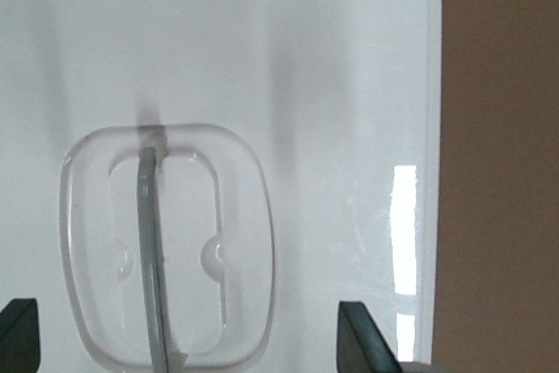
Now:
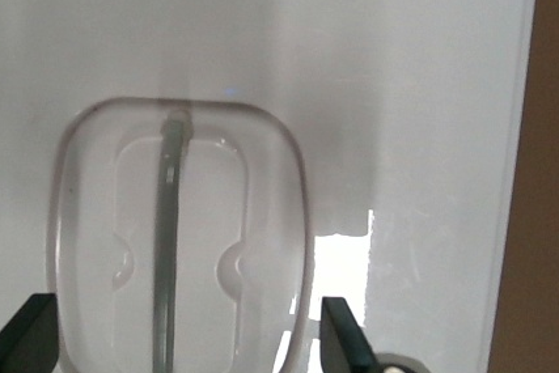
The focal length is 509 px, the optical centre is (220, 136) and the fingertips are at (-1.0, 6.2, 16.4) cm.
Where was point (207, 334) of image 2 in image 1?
[199, 311]
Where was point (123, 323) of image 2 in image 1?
[131, 308]
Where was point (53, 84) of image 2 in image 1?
[51, 122]
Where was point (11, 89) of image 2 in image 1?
[18, 129]
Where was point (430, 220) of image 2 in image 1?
[369, 205]
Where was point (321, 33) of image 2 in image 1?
[262, 61]
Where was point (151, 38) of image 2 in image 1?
[125, 78]
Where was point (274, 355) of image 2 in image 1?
[256, 324]
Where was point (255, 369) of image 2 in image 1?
[242, 336]
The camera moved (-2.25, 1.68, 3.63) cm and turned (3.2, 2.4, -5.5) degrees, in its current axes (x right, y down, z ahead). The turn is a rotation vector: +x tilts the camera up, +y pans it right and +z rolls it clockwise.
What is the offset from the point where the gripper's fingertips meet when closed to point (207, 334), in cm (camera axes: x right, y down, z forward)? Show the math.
In image 1: (199, 311)
Lens distortion: small
With the camera's turn undone = (199, 311) rotated by (-3.2, -2.4, 5.5) degrees = (158, 340)
Shift in x = 158 - 207 = -49 px
Pixels from centre = 158 - 220 = -62 px
Depth = (focal length * move right - pixels from centre * move ahead) / shift = (509 * (-2.25) - (-62) * 3.63) / (-49) = (-1145.25 - (-225.06)) / (-49) = -920.19 / (-49) = 18.8 cm
Right of the camera = (x - centre x) * depth / focal length = (207 - 220) * 18.8 / 509 = -0.5 cm
Down from the camera = (y - centre y) * depth / focal length = (334 - 136) * 18.8 / 509 = 7.3 cm
Offset = (right, down, depth) - fingertips = (-0.5, 7.3, 18.8) - (-1.0, 6.2, 16.4) = (0.5, 1.1, 2.4) cm
Between the fingers? no
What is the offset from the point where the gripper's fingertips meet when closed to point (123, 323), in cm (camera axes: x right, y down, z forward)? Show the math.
In image 1: (131, 308)
Lens distortion: small
With the camera's turn undone = (131, 308) rotated by (-3.2, -2.4, 5.5) degrees = (89, 331)
Shift in x = 89 - 123 = -34 px
Pixels from centre = 89 - 220 = -131 px
Depth = (focal length * move right - pixels from centre * move ahead) / shift = (509 * (-2.25) - (-131) * 3.63) / (-34) = (-1145.25 - (-475.53)) / (-34) = -669.72 / (-34) = 19.7 cm
Right of the camera = (x - centre x) * depth / focal length = (123 - 220) * 19.7 / 509 = -3.8 cm
Down from the camera = (y - centre y) * depth / focal length = (323 - 136) * 19.7 / 509 = 7.2 cm
Offset = (right, down, depth) - fingertips = (-3.8, 7.2, 19.7) - (-1.0, 6.2, 16.4) = (-2.8, 1.0, 3.3) cm
Between the fingers? no
